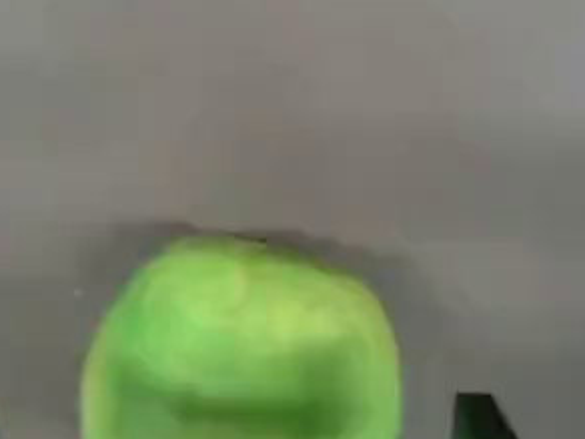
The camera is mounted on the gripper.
* **depth of the spot at pixel 405,145:** 9.0 inches
* **sensor-to-spot at pixel 555,343 distance:** 9.6 inches
* **depth to the spot at pixel 581,333:** 9.6 inches
* **the spot at pixel 435,307 vs the spot at pixel 251,377 nearer:** the spot at pixel 251,377
* **camera-to-spot at pixel 329,61 distance:** 8.8 inches
* **true distance the spot at pixel 41,77 to the spot at pixel 555,343:** 6.9 inches
